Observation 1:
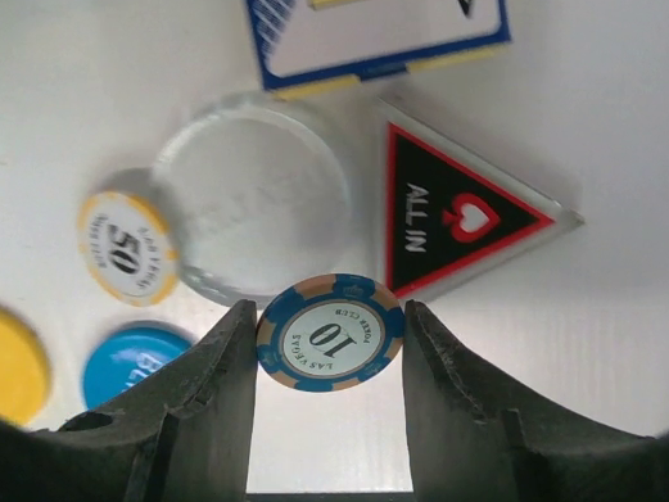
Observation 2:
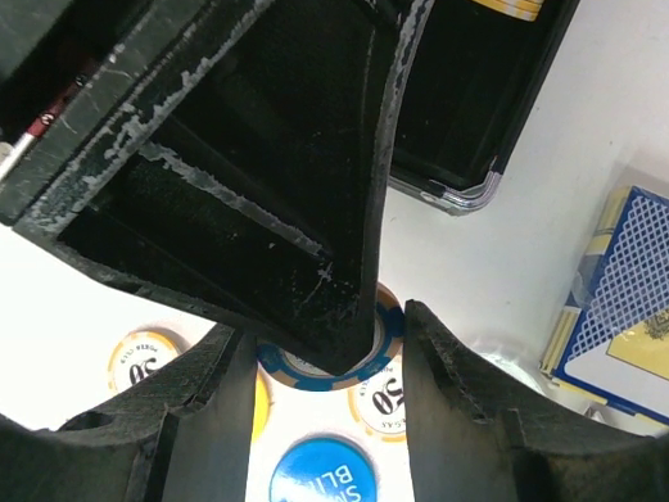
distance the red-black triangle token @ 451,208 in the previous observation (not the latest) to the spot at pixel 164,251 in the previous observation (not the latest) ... 0.089 m
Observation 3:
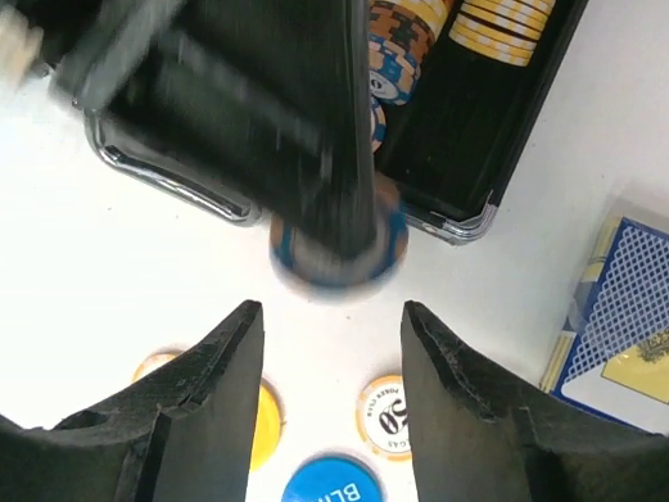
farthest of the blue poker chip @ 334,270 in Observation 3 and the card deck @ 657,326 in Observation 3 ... The card deck
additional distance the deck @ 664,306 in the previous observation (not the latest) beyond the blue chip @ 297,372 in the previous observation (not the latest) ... 0.094 m
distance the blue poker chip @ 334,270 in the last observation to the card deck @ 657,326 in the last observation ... 0.177 m
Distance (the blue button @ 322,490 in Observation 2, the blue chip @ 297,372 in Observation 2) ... 0.141 m
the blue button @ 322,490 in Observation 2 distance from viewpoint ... 0.256 m
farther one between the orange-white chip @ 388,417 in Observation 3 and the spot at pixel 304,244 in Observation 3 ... The orange-white chip @ 388,417 in Observation 3
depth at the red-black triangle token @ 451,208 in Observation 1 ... 0.164 m
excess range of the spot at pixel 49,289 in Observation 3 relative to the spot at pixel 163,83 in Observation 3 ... 0.176 m
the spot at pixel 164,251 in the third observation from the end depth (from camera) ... 0.173 m
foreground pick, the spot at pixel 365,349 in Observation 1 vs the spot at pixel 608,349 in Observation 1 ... The spot at pixel 365,349 in Observation 1
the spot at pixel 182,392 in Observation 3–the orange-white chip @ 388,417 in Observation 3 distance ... 0.196 m
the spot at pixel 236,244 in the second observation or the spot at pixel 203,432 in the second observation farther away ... The spot at pixel 236,244 in the second observation
